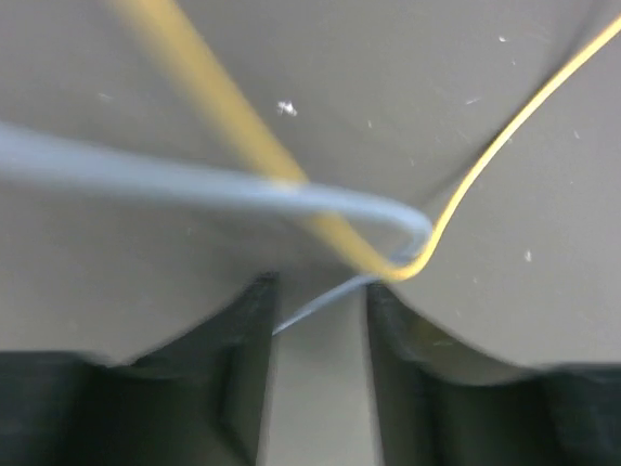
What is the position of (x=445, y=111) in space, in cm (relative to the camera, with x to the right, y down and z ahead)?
(4.8, -4.3, 14.7)

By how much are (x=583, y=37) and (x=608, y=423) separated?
16.1 centimetres

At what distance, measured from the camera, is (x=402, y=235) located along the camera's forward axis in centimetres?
15.5

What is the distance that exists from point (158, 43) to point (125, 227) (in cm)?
6.1

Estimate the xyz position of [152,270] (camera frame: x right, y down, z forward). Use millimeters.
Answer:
(-55, 13, 149)

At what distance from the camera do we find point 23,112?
13.4 centimetres

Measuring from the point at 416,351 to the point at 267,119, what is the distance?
9.4 cm

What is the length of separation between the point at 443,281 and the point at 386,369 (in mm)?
74

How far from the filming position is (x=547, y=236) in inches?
6.34

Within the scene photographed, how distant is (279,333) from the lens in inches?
6.24

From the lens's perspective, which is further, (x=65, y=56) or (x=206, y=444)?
(x=65, y=56)

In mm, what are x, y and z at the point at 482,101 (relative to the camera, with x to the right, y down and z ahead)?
(61, -47, 148)

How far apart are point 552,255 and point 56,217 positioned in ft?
0.594

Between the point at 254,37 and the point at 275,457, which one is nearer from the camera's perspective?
the point at 254,37

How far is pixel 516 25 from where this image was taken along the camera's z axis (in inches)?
5.64

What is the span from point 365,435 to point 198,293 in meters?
0.089

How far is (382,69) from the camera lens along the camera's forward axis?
0.467ft

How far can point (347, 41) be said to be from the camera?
0.139 m

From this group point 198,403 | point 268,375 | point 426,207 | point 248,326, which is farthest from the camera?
point 426,207

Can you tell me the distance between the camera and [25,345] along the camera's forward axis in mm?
150

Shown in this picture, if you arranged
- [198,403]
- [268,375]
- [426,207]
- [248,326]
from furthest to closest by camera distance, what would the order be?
[426,207] → [268,375] → [248,326] → [198,403]

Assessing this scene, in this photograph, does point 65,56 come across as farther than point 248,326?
Yes

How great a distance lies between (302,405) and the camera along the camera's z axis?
166 mm
